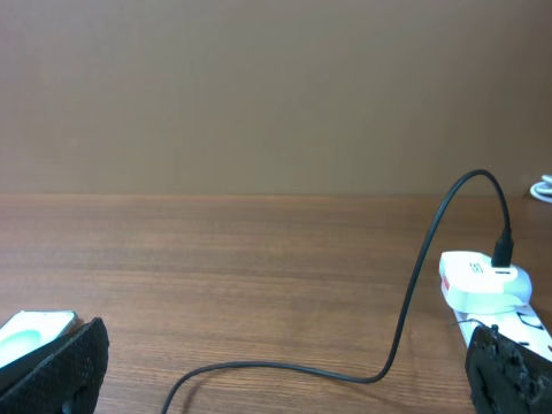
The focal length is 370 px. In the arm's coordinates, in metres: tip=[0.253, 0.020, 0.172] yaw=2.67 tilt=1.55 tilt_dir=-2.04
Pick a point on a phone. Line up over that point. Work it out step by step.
Phone: at (23, 338)
Going straight down, the gripper lands: below the picture
Error right in the picture ≈ -0.257 m
Error up in the picture ≈ 0.188 m
Picture right, in the arm's axes = (cos(yaw), sin(yaw)) = (cos(2.67), sin(2.67)) = (-0.891, 0.454)
Picture up, in the arm's axes = (-sin(yaw), cos(yaw)) = (-0.454, -0.891)
Move = error right × picture right + error up × picture up = -0.257 × (-0.891, 0.454) + 0.188 × (-0.454, -0.891) = (0.144, -0.284) m
Goal = tip + move = (0.253, 0.020) + (0.144, -0.284) = (0.397, -0.264) m
Length of the move = √(0.144² + (-0.284)²) = 0.318 m
Lined up to begin with (within 0.02 m)? 0.318 ≥ 0.02, so no
